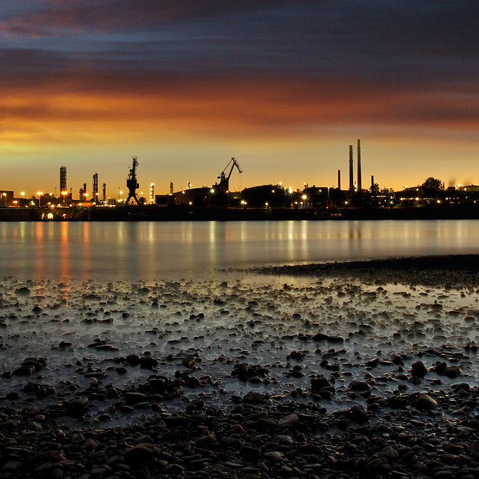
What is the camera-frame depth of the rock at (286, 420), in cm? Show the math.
Opposite edges: (276, 424), (299, 418)
Real size parallel to the image plane ≈ 28.5 cm
Size in the image = √((299 - 276)² + (424 - 418)²) = 24 px
Focal length ≈ 520 px
Distance = focal length · real size / size in the image = 520 · 28.5 / 24 = 617.5 cm
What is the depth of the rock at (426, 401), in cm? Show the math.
Opposite edges: (414, 403), (437, 403)
Real size parallel to the image plane ≈ 30.1 cm
Size in the image = 437 - 414 = 23 px
Distance = focal length · real size / size in the image = 520 · 30.1 / 23 = 680.5 cm
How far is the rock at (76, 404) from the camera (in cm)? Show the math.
Opposite edges: (68, 403), (88, 403)
Real size parallel to the image plane ≈ 26.7 cm
Size in the image = 88 - 68 = 20 px
Distance = focal length · real size / size in the image = 520 · 26.7 / 20 = 694.2 cm
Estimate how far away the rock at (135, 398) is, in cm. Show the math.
Opposite edges: (123, 397), (147, 397)
Real size parallel to the image plane ≈ 33.1 cm
Size in the image = 147 - 123 = 24 px
Distance = focal length · real size / size in the image = 520 · 33.1 / 24 = 717.2 cm
